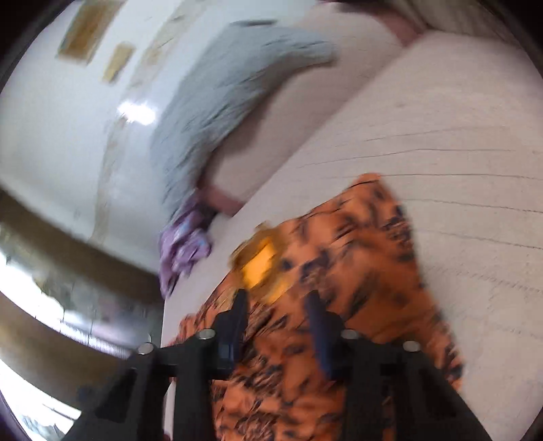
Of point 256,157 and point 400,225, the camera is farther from point 256,157.
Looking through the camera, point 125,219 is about 38 inches away.
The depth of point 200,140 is 17 inches.
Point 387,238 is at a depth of 7 inches.
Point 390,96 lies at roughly 10 inches from the camera.
